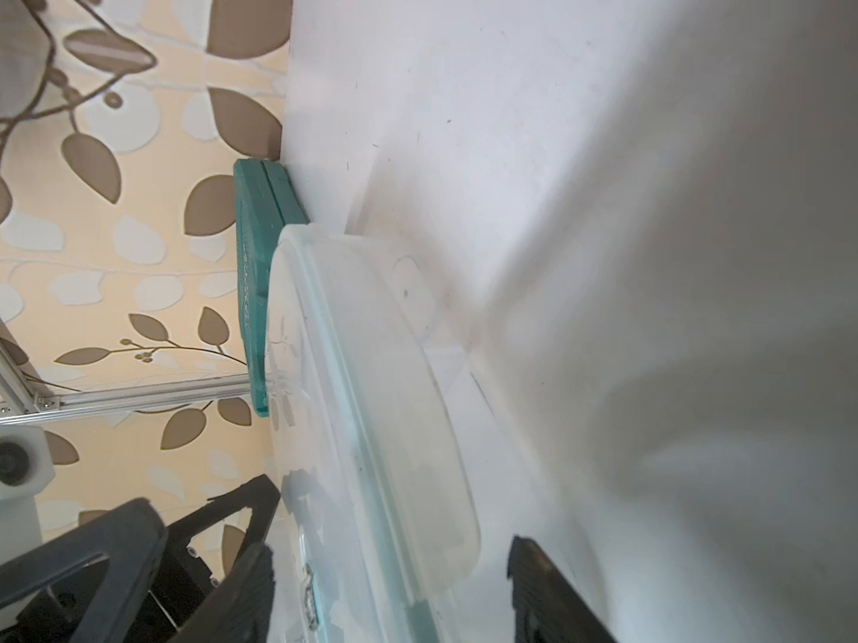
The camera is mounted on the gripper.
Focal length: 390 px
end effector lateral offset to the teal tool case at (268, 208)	4.6 in to the left
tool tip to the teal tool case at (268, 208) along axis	13.2 in
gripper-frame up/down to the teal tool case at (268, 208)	1.1 in up
